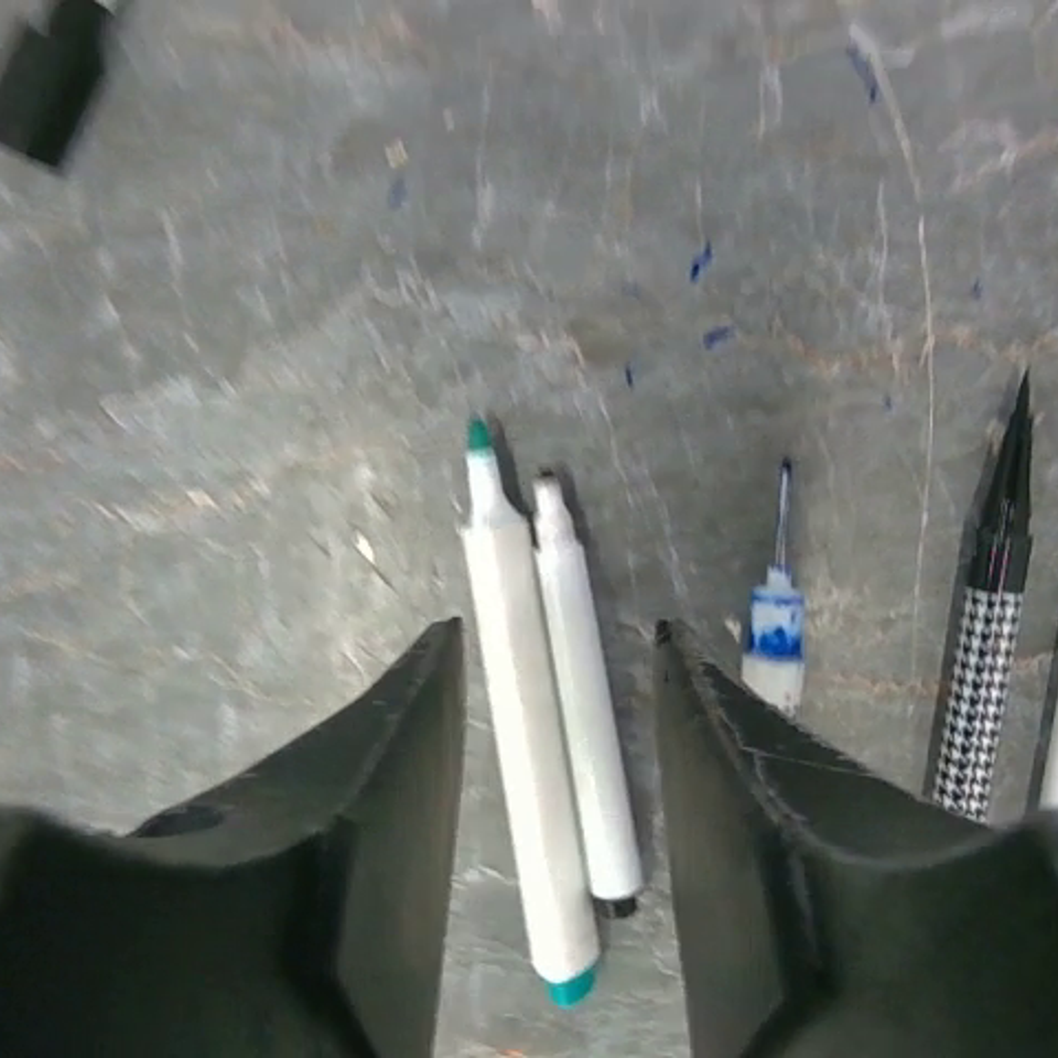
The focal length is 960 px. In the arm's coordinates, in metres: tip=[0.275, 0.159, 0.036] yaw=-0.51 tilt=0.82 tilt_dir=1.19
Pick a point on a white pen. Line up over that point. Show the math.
White pen: at (508, 605)
Where the gripper would land: (583, 611)
Offset right in the picture: about -0.014 m
Offset up in the picture: about 0.002 m
Picture right, in the arm's axes = (cos(yaw), sin(yaw)) = (cos(-0.51), sin(-0.51)) = (0.873, -0.488)
Picture up, in the arm's axes = (-sin(yaw), cos(yaw)) = (0.488, 0.873)
Move = offset right * picture right + offset up * picture up = -0.014 * (0.873, -0.488) + 0.002 * (0.488, 0.873) = (-0.011, 0.009) m
Goal = tip + move = (0.275, 0.159) + (-0.011, 0.009) = (0.264, 0.168) m
Distance to move = sqrt((-0.011)^2 + 0.009^2) = 0.014 m
Lined up before the move (within 0.02 m)? 0.014 < 0.02, so yes
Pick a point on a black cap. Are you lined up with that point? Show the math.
Black cap: at (40, 93)
Where the gripper would land: (583, 611)
Offset right in the picture: about -0.100 m
Offset up in the picture: about 0.097 m
Picture right, in the arm's axes = (cos(yaw), sin(yaw)) = (cos(-0.51), sin(-0.51)) = (0.873, -0.488)
Picture up, in the arm's axes = (-sin(yaw), cos(yaw)) = (0.488, 0.873)
Move = offset right * picture right + offset up * picture up = -0.100 * (0.873, -0.488) + 0.097 * (0.488, 0.873) = (-0.040, 0.133) m
Goal = tip + move = (0.275, 0.159) + (-0.040, 0.133) = (0.235, 0.292) m
Distance to move = sqrt((-0.040)^2 + 0.133^2) = 0.139 m
Lined up (within 0.02 m)? 0.139 >= 0.02, so no
